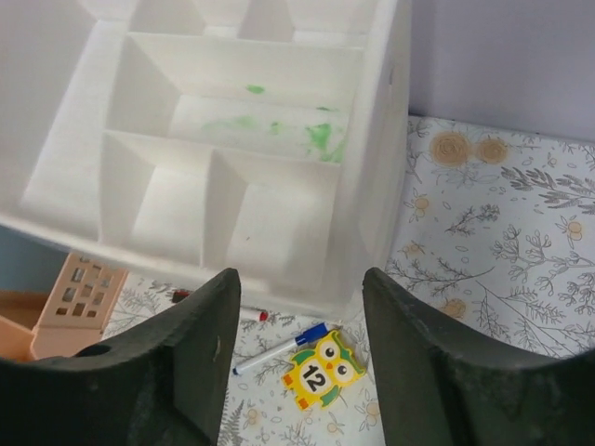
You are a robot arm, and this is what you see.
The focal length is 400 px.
Of pixel column 589, row 360 and pixel column 319, row 141, the one farther from the camera is pixel column 319, row 141.
The estimated distance from pixel column 319, row 141 to pixel column 158, row 190 is 9.7 cm.
The photo places pixel column 519, row 350 at a depth of 7.4 cm.
Measured from the camera, pixel column 297, row 344 sits behind pixel column 284, row 247 by 17.8 cm.
